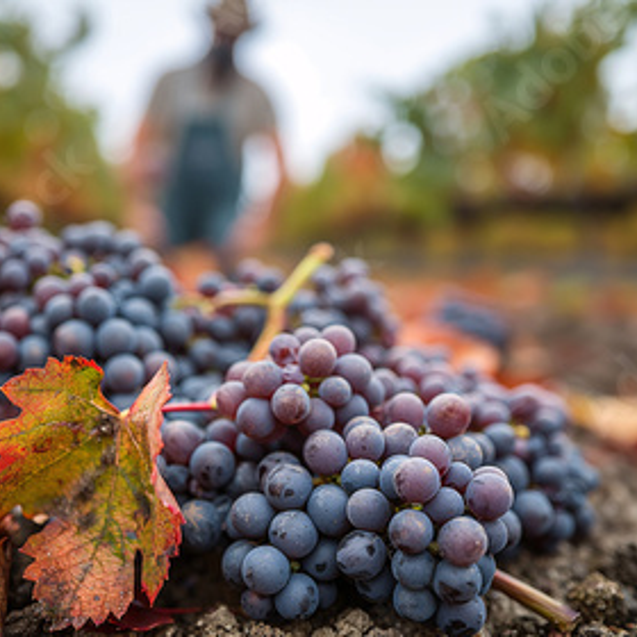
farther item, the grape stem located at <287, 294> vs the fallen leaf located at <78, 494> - The grape stem.
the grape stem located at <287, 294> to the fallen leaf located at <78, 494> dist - 12.5 centimetres.
